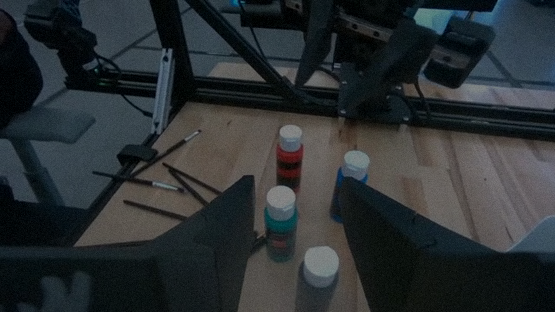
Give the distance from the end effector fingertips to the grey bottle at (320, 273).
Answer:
125 millimetres
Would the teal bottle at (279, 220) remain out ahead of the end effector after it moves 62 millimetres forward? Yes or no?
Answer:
yes
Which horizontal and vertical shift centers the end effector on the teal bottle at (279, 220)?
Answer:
left 7 millimetres, down 96 millimetres
